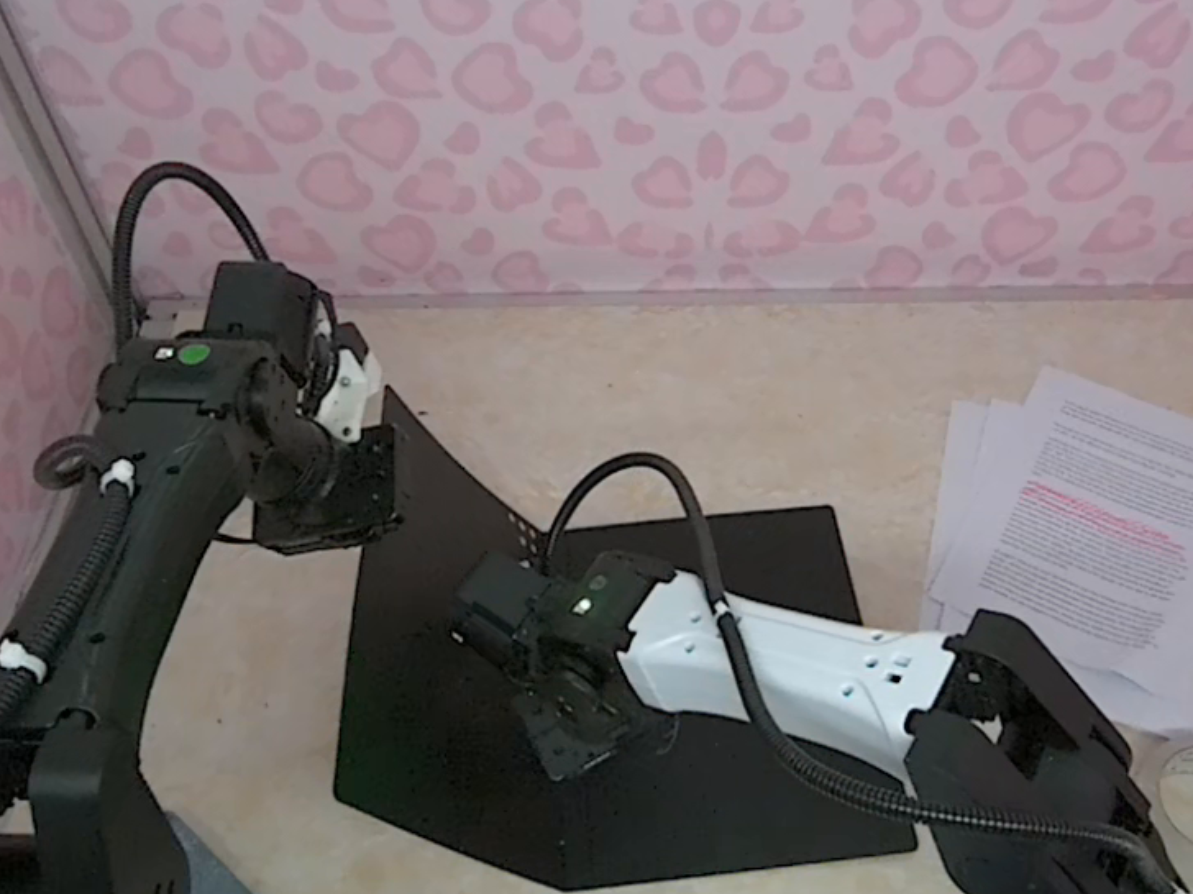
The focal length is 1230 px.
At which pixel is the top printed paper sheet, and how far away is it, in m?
(1128, 520), 1.067 m
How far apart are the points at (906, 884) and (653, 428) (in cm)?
44.5
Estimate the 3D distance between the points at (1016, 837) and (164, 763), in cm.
65.6
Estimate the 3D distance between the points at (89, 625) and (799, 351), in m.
0.810
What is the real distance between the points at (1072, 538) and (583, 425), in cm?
44.3
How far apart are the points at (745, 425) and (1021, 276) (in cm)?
34.8
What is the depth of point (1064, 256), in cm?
123.5
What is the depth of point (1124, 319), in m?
1.221
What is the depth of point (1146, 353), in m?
1.201
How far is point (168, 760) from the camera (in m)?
0.924
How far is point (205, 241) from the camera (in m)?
1.203
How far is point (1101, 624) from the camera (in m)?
0.999
